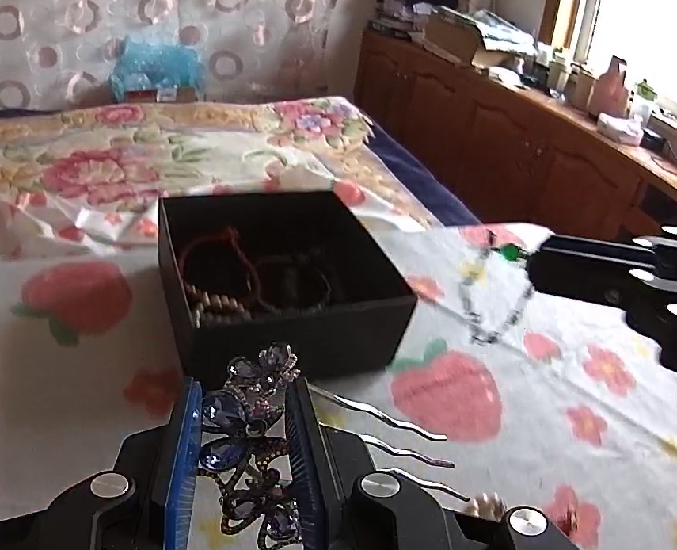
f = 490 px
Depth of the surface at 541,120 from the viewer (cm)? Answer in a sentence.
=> I'd estimate 143.4 cm.
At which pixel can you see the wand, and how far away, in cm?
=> I can't tell, because I don't see any wand.
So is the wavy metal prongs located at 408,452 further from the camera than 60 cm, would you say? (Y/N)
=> N
